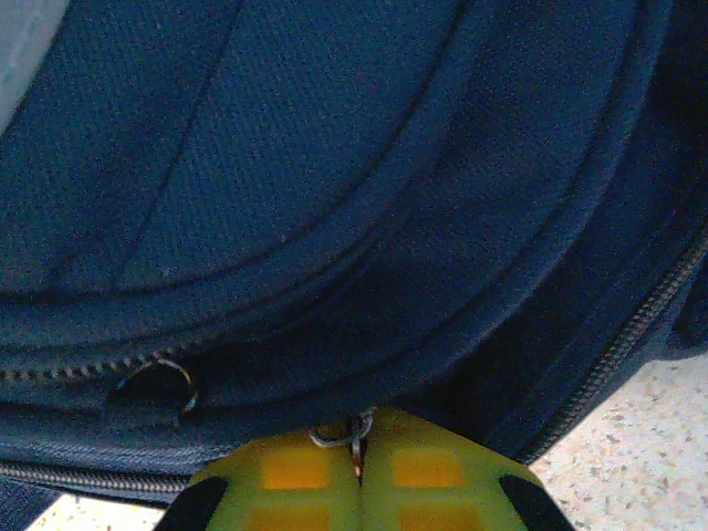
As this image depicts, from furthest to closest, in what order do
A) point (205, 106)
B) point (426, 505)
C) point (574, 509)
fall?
point (574, 509) → point (205, 106) → point (426, 505)

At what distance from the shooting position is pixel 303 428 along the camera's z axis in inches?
3.09

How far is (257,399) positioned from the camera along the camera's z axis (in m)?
0.08

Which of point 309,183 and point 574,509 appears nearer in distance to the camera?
point 309,183

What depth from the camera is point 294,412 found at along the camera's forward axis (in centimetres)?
7.9

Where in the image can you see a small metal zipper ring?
(344, 435)

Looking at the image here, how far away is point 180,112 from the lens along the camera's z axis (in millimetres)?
78

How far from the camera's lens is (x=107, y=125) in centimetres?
7.7

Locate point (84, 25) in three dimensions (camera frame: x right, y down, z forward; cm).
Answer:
(-4.7, -4.3, 7.5)

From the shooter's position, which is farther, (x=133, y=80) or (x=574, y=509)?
(x=574, y=509)

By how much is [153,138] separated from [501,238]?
68mm

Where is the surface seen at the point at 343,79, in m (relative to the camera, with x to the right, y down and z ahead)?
(-0.002, -0.034, 0.078)

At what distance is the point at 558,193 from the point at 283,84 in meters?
0.06

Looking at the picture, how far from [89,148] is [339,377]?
0.200 feet

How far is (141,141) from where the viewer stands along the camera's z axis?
0.08 m

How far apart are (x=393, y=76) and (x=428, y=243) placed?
31 mm

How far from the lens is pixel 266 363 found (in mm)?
82

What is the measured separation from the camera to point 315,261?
7.6 centimetres
